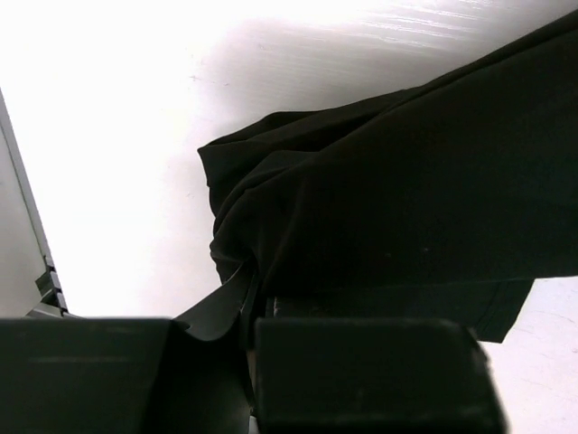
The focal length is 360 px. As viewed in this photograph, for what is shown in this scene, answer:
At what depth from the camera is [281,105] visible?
0.179 m

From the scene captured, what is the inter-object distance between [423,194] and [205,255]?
0.156 meters

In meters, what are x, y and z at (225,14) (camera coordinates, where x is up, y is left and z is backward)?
(0.095, 0.026, -0.162)

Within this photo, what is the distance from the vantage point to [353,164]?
0.143m

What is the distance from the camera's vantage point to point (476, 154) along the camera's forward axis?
138 mm

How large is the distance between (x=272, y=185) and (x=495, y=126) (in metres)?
0.088

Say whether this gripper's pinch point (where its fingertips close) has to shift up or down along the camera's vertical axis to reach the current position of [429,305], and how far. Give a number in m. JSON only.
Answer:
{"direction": "down", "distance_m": 0.031}

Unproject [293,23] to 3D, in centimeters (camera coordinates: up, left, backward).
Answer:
(8.8, -0.5, -15.8)

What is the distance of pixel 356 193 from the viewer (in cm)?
14.7

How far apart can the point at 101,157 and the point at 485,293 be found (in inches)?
9.66

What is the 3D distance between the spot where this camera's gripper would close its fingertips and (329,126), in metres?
0.066

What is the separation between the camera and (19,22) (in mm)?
188

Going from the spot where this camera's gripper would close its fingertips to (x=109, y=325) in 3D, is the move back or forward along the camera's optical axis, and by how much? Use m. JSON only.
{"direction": "back", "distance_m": 0.116}

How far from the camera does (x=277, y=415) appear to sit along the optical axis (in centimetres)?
2.8

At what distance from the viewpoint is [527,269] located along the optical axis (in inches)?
6.17

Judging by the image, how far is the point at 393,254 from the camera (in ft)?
0.514

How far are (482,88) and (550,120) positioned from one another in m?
0.028

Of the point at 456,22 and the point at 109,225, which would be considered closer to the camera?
the point at 456,22

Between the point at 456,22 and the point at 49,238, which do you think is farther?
the point at 49,238

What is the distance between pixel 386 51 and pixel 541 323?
0.604 feet

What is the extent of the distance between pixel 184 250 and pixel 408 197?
0.536 ft

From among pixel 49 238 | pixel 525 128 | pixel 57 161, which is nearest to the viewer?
pixel 525 128

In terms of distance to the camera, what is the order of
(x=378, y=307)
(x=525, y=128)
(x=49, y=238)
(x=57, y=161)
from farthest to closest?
1. (x=49, y=238)
2. (x=57, y=161)
3. (x=378, y=307)
4. (x=525, y=128)

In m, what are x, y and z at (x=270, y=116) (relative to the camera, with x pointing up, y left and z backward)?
(0.053, 0.006, -0.179)

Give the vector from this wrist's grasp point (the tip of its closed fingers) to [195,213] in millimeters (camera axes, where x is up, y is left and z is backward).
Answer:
(21, 51, -81)

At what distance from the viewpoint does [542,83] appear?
4.99 inches

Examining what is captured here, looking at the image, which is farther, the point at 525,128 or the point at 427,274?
the point at 427,274
